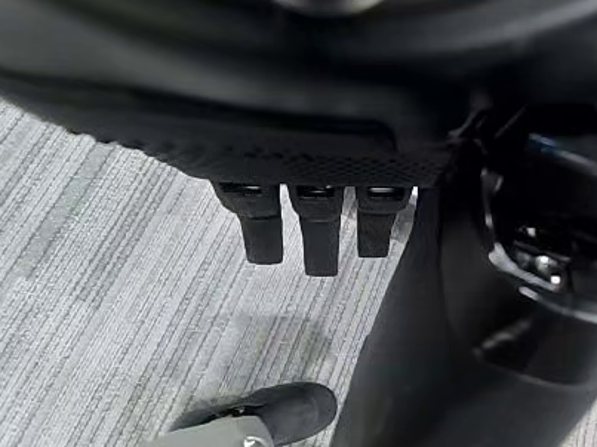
depth of the spot at (467,351)

About 6.4cm.

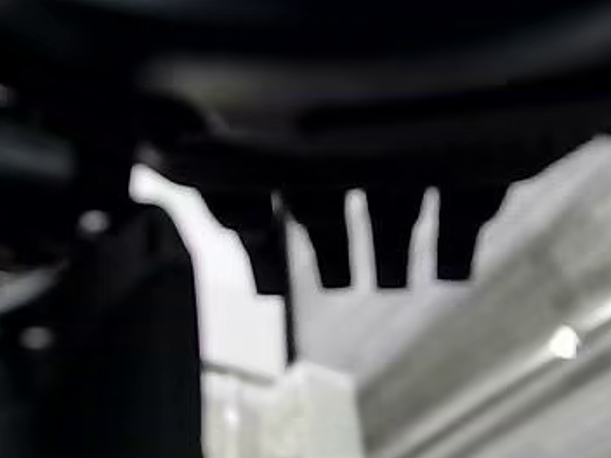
depth of the spot at (446,120)

About 6.9cm.

